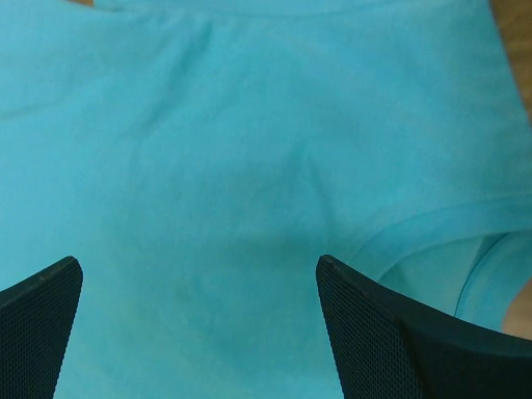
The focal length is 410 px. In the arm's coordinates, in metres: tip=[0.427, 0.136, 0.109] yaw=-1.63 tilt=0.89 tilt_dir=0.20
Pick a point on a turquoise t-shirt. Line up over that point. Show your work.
Turquoise t-shirt: pixel (227, 124)
Going straight down, the gripper lands at: (250, 243)
Offset right in the image ≈ -0.012 m
Offset up in the image ≈ 0.069 m
Image right, in the arm's axes = (cos(yaw), sin(yaw)) = (cos(-1.63), sin(-1.63)) = (-0.059, -0.998)
Image up, in the arm's axes = (-sin(yaw), cos(yaw)) = (0.998, -0.059)
Move = offset right × image right + offset up × image up = -0.012 × (-0.059, -0.998) + 0.069 × (0.998, -0.059) = (0.070, 0.008) m
New position = tip + move = (0.427, 0.136) + (0.070, 0.008) = (0.497, 0.144) m
Length of the move = √(0.070² + 0.008²) = 0.070 m
Already lined up (within 0.02 m)? 0.070 ≥ 0.02, so no
